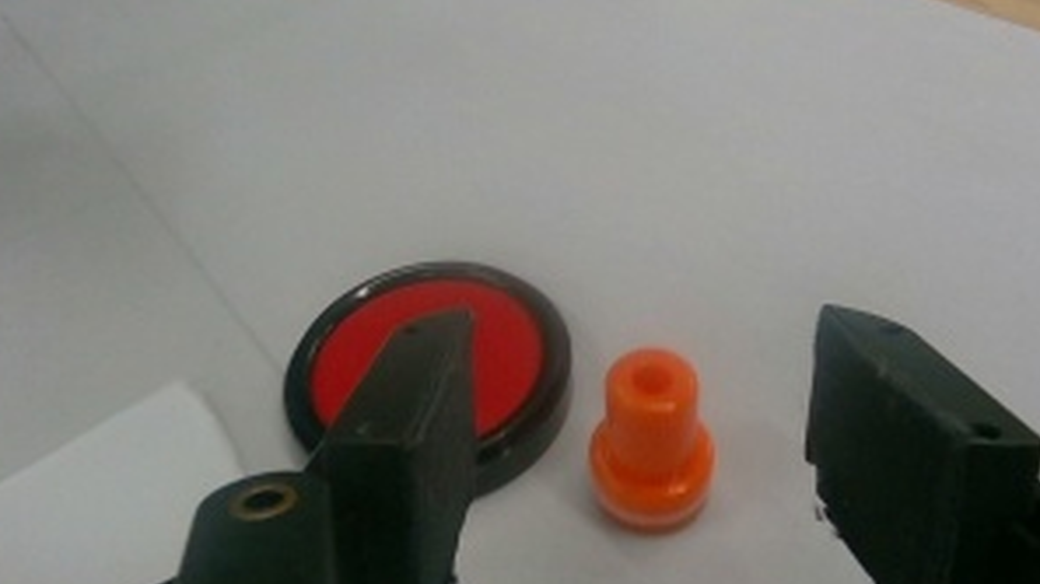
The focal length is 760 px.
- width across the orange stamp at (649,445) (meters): 0.025
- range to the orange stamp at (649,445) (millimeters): 146
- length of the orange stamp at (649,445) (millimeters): 38
